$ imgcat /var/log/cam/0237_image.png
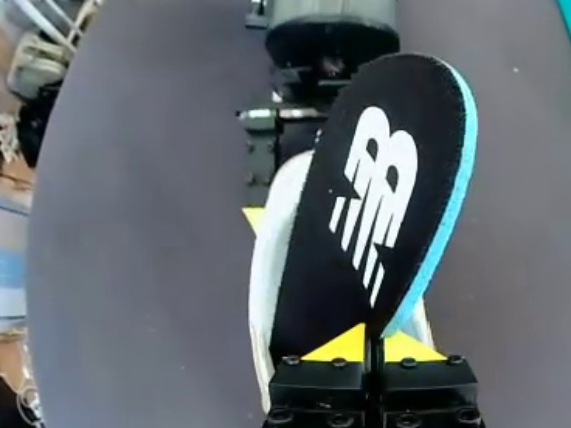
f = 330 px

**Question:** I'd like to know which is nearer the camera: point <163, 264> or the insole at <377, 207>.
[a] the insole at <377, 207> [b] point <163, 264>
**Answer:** a

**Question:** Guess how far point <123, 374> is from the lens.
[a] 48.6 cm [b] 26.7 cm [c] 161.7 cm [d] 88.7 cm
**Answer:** b

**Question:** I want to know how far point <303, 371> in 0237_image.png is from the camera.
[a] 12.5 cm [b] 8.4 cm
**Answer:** b

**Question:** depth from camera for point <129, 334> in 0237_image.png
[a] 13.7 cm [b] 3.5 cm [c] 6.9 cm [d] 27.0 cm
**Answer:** d

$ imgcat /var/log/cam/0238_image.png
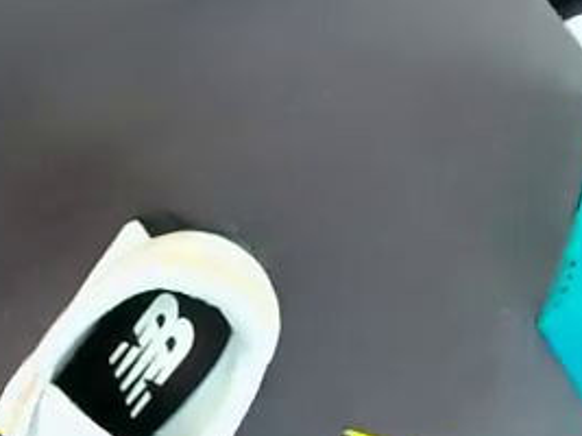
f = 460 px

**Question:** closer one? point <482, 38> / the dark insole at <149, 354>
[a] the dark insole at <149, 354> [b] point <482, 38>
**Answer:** a

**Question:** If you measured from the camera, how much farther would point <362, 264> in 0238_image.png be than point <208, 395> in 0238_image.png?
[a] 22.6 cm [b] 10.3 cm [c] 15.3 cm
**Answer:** b

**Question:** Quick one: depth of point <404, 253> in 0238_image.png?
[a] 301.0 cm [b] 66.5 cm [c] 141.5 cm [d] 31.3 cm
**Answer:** d

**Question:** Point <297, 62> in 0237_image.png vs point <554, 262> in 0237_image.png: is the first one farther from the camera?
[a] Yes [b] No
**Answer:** b

